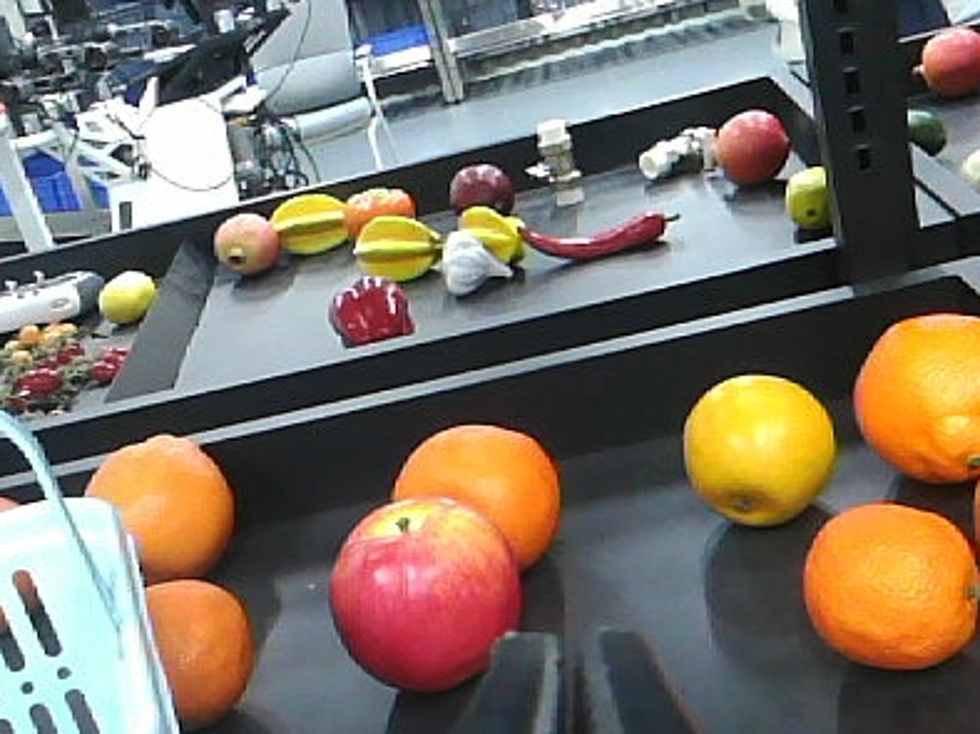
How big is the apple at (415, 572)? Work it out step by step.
Real size ≈ 9.6 cm
Edges: (383, 508), (467, 677)
Apparent size = √((467 - 383)² + (677 - 508)²) = 189 px
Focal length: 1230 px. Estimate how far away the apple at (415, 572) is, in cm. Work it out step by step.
Depth = focal length · real size / apparent size = 1230 · 9.6 / 189 = 62.5 cm
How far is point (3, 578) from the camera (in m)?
0.552
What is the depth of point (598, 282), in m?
1.198
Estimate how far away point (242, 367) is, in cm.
122.4
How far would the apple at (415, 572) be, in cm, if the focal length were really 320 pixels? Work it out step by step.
Depth = focal length · real size / apparent size = 320 · 9.6 / 189 = 16.3 cm
